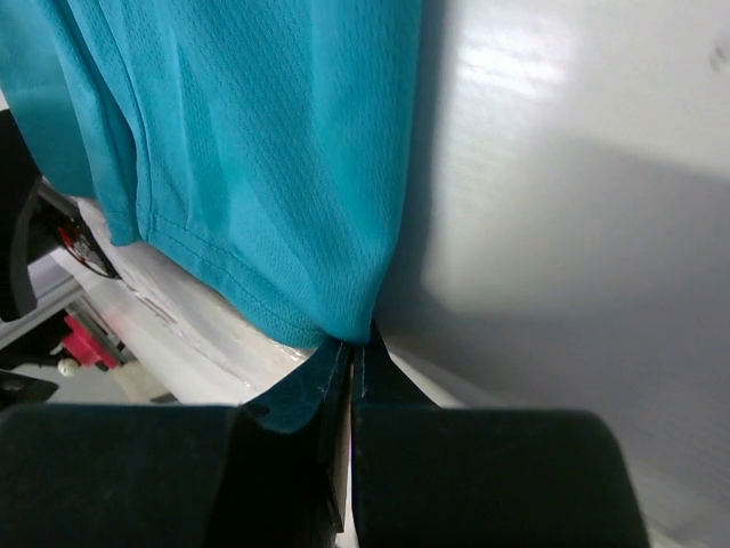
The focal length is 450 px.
am i right that the teal cloth @ 251,148 is further from camera than the spot at pixel 216,323 -> No
Determine whether the spot at pixel 201,175 or the spot at pixel 584,341 is closer to the camera. -> spot at pixel 584,341
Find the depth of the spot at pixel 473,405. In centimeters, please. -> 13
Is distance camera to the spot at pixel 464,190 smaller than 20 cm? -> Yes
How far away from the viewer does the spot at pixel 178,118 sit, in centimeters? -> 14
If you measured straight from the spot at pixel 464,190 to the teal cloth @ 251,148 with a ruler, what would you get, in centimeters? -> 5
Say the depth of the spot at pixel 191,396. In centimeters, please. -> 68
